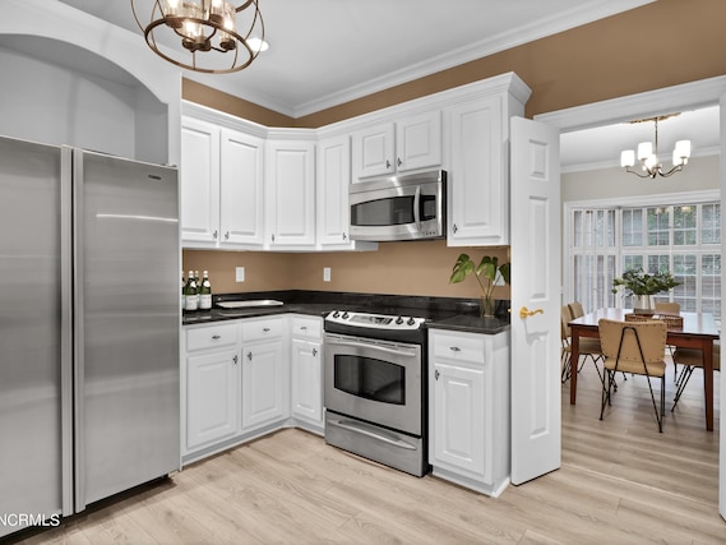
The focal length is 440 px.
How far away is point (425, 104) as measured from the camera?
9.84 feet

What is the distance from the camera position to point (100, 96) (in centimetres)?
287

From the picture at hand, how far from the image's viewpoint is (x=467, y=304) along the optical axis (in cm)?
326

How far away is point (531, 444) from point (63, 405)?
258 centimetres

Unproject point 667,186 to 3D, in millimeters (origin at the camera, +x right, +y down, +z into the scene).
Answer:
(4091, -1149, 6033)

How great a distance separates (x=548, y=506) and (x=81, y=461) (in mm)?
2451

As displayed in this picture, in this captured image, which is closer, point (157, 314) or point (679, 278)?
point (157, 314)

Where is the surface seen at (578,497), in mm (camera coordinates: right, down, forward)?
(1201, 1251, 2494)

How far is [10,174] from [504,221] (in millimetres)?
2561

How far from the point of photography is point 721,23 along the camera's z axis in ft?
7.77

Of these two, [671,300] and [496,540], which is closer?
[496,540]

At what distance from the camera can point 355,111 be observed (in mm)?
3943

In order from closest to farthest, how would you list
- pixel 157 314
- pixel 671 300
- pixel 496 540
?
pixel 496 540 < pixel 157 314 < pixel 671 300

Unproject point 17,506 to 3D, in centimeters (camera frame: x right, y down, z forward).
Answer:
(-161, 108, 202)

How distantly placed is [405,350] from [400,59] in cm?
220

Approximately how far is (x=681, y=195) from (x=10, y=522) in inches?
289

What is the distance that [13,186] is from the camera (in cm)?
197

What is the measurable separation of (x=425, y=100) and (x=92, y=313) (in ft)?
7.83

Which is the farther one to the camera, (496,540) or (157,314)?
(157,314)

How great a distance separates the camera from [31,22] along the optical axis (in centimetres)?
212

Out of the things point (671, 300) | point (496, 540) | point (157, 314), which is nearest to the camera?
point (496, 540)

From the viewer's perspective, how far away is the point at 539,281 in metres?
2.71

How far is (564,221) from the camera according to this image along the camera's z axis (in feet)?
22.3
